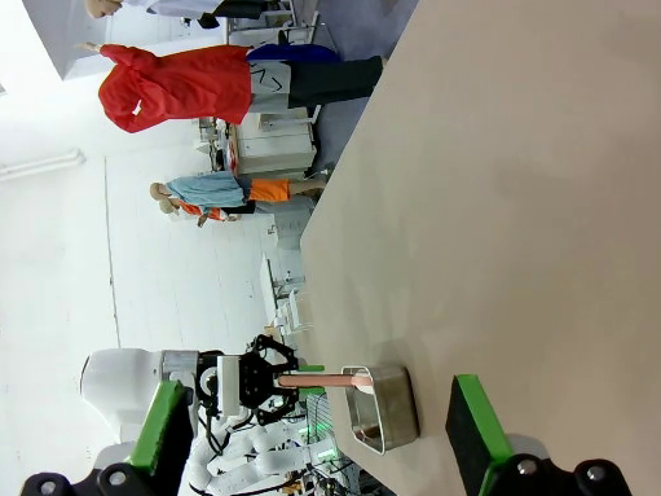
| real distance the pan at (382,404) to the spot at pixel (216,249) (m) | 4.27 |
| measured depth of the pan at (382,404) (m) | 0.59 |
| depth reading for the spot at pixel (243,254) (m) | 4.75 |
| the spot at pixel (234,165) z-depth (m) | 4.19 |
| the spot at pixel (61,87) range from camera (m) | 3.25 |
| viewer distance to the spot at pixel (467,104) (m) | 0.39 |
| farther target (the spot at pixel (105,369), the spot at pixel (216,249)) | spot at pixel (216,249) |
| the spot at pixel (16,75) camera range (m) | 2.89 |
